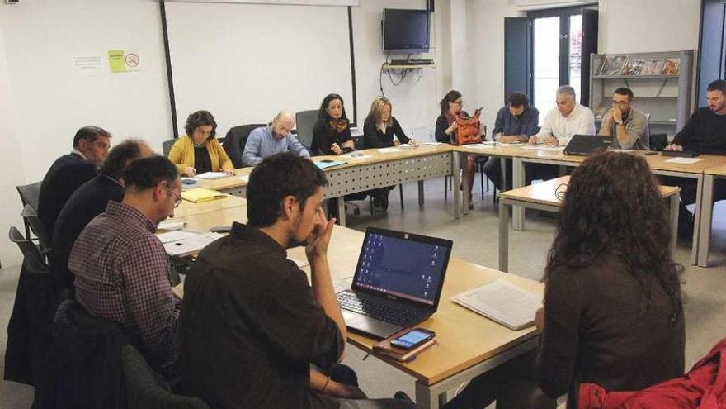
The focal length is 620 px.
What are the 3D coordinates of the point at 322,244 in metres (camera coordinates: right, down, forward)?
(-0.11, 0.11, 1.67)

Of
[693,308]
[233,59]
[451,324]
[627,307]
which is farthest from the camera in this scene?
[233,59]

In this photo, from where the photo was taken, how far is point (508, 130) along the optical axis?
241 inches

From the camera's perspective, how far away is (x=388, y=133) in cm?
600

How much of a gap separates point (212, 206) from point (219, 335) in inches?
92.4

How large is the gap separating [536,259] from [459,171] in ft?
5.17

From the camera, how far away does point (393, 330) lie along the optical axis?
1766mm

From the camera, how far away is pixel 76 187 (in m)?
3.10

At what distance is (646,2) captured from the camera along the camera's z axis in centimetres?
676

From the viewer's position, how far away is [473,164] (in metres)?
5.85

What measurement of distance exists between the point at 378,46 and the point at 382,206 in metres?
2.24

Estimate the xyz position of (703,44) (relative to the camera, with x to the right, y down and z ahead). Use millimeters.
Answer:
(3440, -1618, 6297)

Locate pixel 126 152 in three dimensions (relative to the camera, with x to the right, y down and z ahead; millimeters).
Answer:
(-992, -218, 2615)

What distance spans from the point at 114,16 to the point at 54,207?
289 centimetres

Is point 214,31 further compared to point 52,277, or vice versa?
point 214,31

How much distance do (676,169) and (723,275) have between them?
718 mm

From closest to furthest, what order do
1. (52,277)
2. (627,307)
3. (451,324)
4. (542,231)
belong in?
1. (627,307)
2. (451,324)
3. (52,277)
4. (542,231)

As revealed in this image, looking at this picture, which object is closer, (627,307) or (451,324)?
(627,307)

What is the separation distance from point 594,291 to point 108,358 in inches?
47.2

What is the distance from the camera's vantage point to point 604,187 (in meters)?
1.49

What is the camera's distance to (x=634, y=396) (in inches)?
51.3

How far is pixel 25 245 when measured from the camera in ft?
8.44

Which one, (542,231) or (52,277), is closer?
(52,277)
